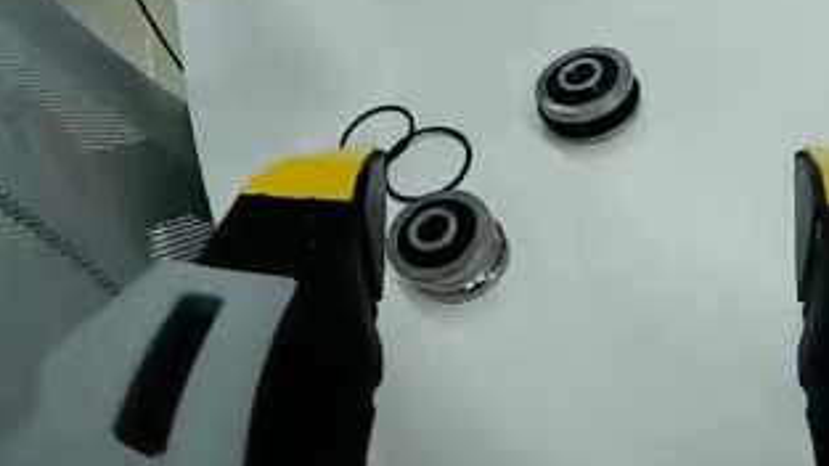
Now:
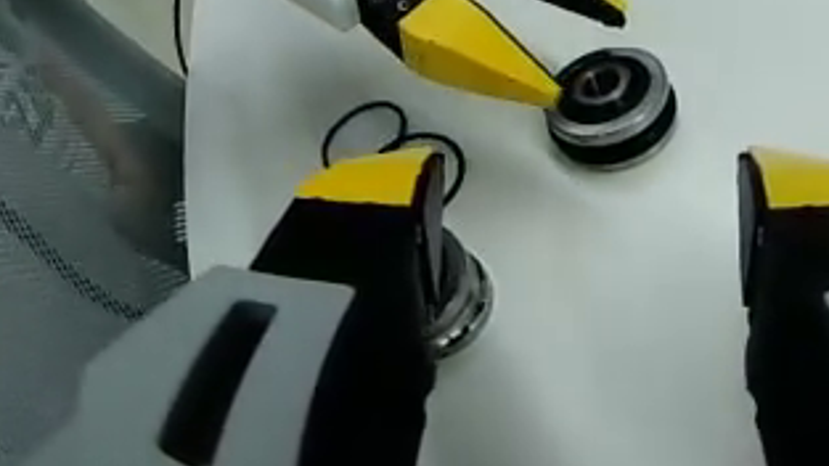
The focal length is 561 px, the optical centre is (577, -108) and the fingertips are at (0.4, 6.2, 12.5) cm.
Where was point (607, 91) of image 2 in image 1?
[585, 79]
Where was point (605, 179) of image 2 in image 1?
[587, 149]
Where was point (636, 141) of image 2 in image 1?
[609, 118]
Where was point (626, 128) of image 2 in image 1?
[600, 108]
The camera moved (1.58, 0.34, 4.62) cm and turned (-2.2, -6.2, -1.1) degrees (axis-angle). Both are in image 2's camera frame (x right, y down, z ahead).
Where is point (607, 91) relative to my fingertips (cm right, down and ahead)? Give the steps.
In image 1: (585, 79)
Lens distortion: small
Without the rotation = (585, 79) rotated by (2.2, 6.2, 1.1) degrees = (642, 57)
Parallax in x = 642 − 607 = 35 px
Pixels from centre = 642 − 577 = 65 px
Depth = (focal length × move right − pixels from centre × move ahead) / parallax = (561 × 1.58 − 65 × 4.62) / 35 = (886.38 − 300.3) / 35 = 586.08 / 35 = 16.7 cm
Right of the camera ≈ 0.9 cm
Down from the camera ≈ 6.2 cm
Offset = (right, down, depth) − fingertips = (0.9, 6.2, 16.7) − (0.4, 6.2, 12.5) = (0.5, 0.0, 4.2) cm
Would the fingertips close on that exact spot? no
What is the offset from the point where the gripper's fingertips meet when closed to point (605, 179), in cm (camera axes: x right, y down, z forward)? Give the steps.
In image 1: (587, 149)
Lens distortion: large, but it has little effect on this depth
Without the rotation = (587, 149) rotated by (2.2, 6.2, 1.1) degrees = (643, 126)
Parallax in y = 126 − 179 = -53 px
Pixels from centre = 126 − (-108) = 234 px
Depth = (focal length × move down − pixels from centre × move ahead) / parallax = (561 × 0.34 − 234 × 4.62) / (-53) = (190.74 − 1081.08) / (-53) = -890.34 / (-53) = 16.8 cm
Right of the camera ≈ 0.9 cm
Down from the camera ≈ 9.5 cm
Offset = (right, down, depth) − fingertips = (0.9, 9.5, 16.8) − (0.4, 6.2, 12.5) = (0.5, 3.3, 4.3) cm
Would the fingertips close on that exact spot? no
